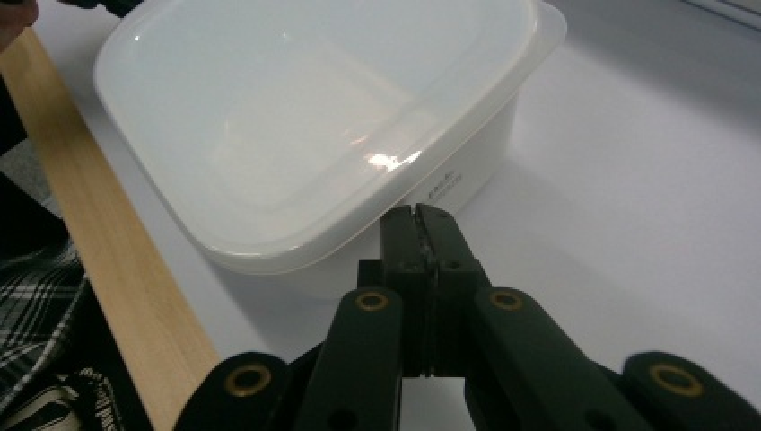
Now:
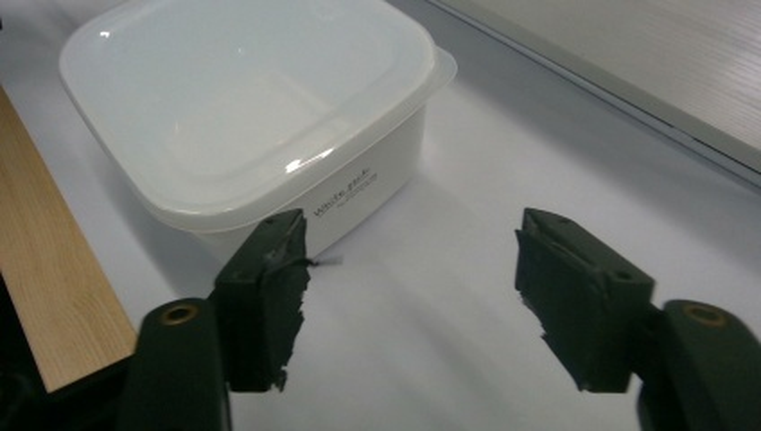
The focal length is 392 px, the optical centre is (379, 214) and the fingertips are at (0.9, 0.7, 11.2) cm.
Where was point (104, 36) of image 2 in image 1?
[136, 40]
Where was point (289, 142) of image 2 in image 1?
[367, 142]
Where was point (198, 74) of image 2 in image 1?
[243, 72]
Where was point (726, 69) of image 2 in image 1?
out of view
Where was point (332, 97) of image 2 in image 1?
[411, 83]
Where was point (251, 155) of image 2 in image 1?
[318, 169]
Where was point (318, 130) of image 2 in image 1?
[399, 126]
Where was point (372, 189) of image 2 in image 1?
[456, 191]
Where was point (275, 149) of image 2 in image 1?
[350, 153]
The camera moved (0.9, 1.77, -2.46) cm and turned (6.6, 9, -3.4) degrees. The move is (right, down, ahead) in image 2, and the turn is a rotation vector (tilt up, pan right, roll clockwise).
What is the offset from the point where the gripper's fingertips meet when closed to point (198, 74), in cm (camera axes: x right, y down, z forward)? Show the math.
In image 1: (243, 72)
Lens distortion: small
Without the rotation = (243, 72) rotated by (-6.6, -9, 3.4) degrees = (184, 104)
Parallax in y = 104 - 74 = 30 px
Pixels from centre = 104 - 214 = -110 px
Depth = (focal length × move down - pixels from centre × move ahead) / parallax = (392 × 1.77 - (-110) × (-2.46)) / 30 = (693.84 - 270.6) / 30 = 423.24 / 30 = 14.1 cm
Right of the camera = (x - centre x) × depth / focal length = (198 - 379) × 14.1 / 392 = -6.5 cm
Down from the camera = (y - centre y) × depth / focal length = (74 - 214) × 14.1 / 392 = -5.0 cm
From the fingertips = (right, down, depth) - fingertips = (-6.5, -5.0, 14.1) - (0.9, 0.7, 11.2) = (-7.4, -5.7, 2.9) cm
If I closed now, would that point be between the fingertips? no
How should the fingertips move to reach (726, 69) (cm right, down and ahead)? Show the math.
In image 1: out of view, so can't triangulate
Depth ≈ 19.3 cm
Right of the camera ≈ 17.2 cm
Down from the camera ≈ -7.3 cm
From the fingertips = (right, down, depth) - fingertips = (17.2, -7.3, 19.3) - (0.9, 0.7, 11.2) = (16.3, -8.0, 8.1) cm
If I closed now, would that point be between the fingertips? no
